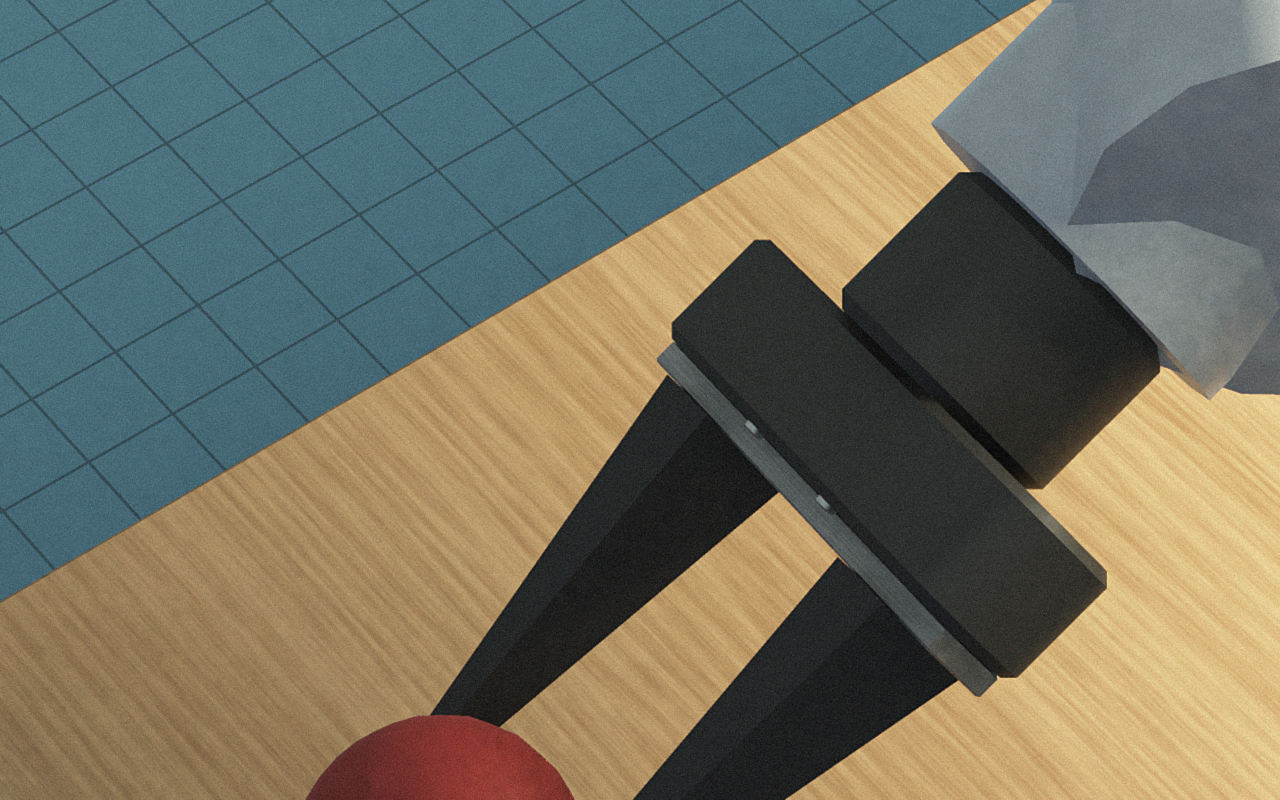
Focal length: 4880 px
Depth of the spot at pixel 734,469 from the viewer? 1.05 meters
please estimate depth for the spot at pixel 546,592 1.04 meters
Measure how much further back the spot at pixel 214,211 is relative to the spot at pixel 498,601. 0.89 meters
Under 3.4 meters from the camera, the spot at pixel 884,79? Yes
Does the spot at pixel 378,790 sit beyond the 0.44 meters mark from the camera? Yes
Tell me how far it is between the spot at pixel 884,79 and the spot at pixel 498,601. 0.97 meters
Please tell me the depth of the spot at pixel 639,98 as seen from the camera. 2.15 meters
